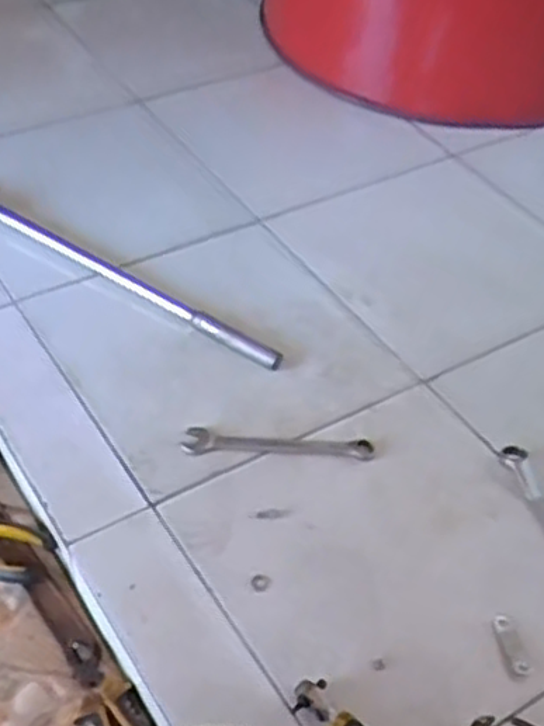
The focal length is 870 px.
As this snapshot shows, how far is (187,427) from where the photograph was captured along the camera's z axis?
0.816m

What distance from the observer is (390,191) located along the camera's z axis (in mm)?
1210

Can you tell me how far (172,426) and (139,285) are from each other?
200 mm

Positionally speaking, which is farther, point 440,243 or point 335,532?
point 440,243

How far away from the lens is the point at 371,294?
3.315 ft

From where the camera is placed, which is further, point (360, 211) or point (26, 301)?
point (360, 211)

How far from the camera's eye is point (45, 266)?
98.9 cm

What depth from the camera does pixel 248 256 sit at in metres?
0.998

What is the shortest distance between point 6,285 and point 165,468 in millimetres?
308

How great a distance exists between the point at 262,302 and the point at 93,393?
0.239 metres

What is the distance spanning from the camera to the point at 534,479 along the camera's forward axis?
793mm

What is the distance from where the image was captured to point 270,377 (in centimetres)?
86.3

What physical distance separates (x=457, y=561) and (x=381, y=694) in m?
0.140

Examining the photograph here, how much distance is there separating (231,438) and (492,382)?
0.290m

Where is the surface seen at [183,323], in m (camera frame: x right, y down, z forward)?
(-0.092, -0.040, 0.920)

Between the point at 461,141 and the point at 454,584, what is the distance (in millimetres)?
759

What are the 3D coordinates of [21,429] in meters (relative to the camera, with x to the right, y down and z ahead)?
(-0.228, 0.060, 0.794)

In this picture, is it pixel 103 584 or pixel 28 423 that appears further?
pixel 28 423

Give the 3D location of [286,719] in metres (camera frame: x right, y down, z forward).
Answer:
(0.010, 0.260, 0.618)

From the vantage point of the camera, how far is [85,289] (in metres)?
0.975

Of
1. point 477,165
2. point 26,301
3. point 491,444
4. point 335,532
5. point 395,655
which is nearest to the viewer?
point 395,655

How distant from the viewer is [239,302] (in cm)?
100.0

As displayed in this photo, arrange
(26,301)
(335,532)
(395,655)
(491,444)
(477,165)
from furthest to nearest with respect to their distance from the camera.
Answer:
(477,165) > (26,301) > (491,444) > (335,532) > (395,655)
